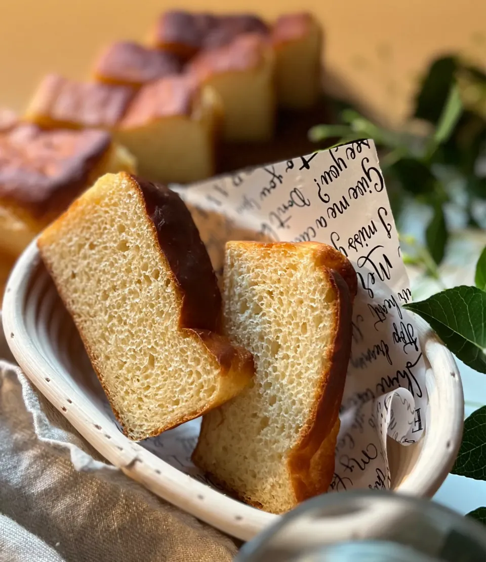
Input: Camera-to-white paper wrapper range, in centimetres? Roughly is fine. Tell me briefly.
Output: 41 centimeters from the camera.
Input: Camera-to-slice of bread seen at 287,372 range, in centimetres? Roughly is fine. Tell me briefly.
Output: 39 centimeters from the camera.
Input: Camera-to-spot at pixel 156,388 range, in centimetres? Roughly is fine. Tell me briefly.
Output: 40 centimeters from the camera.
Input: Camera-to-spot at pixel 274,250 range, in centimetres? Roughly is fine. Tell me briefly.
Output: 41 centimeters from the camera.
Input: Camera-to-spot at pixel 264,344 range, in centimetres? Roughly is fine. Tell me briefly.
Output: 40 centimeters from the camera.
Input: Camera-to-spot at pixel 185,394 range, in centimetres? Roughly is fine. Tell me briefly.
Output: 39 centimeters from the camera.
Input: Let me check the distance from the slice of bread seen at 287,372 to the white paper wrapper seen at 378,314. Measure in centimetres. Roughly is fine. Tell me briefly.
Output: Around 5 centimeters, point to point.
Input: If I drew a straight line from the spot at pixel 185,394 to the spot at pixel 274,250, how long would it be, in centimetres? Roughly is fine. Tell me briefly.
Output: Around 7 centimeters.
